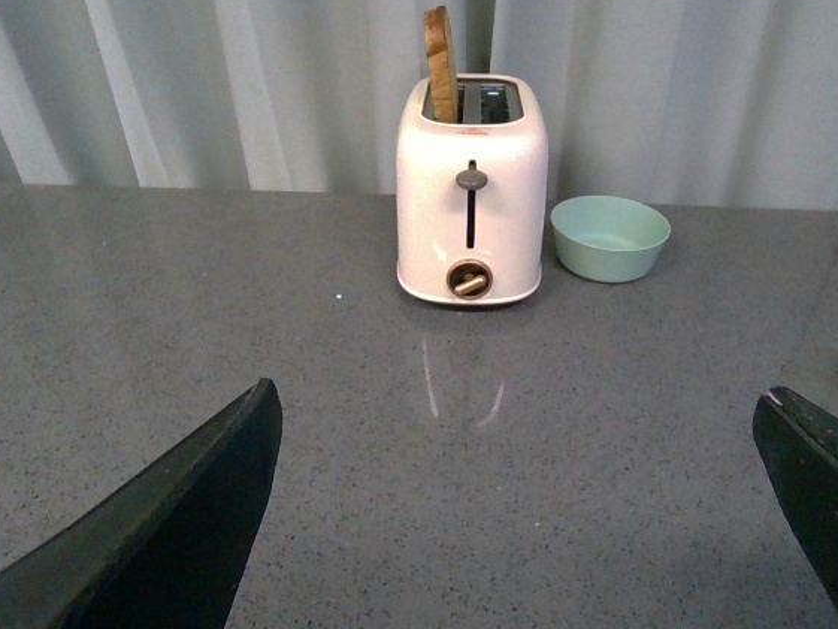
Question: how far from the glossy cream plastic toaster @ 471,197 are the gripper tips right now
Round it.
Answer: Approx. 15 in.

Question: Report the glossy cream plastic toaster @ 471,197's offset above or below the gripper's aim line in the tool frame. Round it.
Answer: 4 in down.

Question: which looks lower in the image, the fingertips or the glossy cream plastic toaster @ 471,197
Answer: The fingertips.

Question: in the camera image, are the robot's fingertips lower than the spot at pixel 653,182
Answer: Yes.

